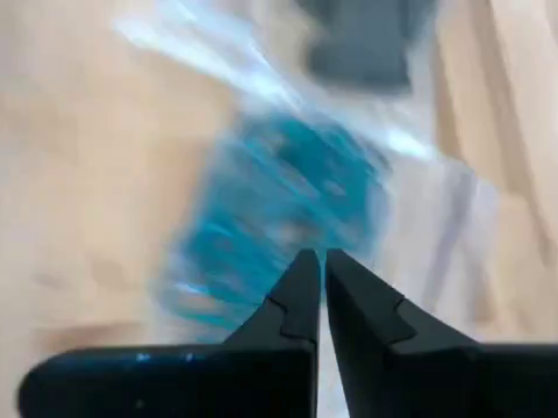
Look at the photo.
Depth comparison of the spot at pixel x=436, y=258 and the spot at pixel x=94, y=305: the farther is the spot at pixel x=436, y=258.
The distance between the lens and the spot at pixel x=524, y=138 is 22.9 cm.
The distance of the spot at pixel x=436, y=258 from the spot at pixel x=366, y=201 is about 4.9 cm.
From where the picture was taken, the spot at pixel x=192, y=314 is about 17.1 cm away.
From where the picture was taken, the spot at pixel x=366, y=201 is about 19.9 cm away.
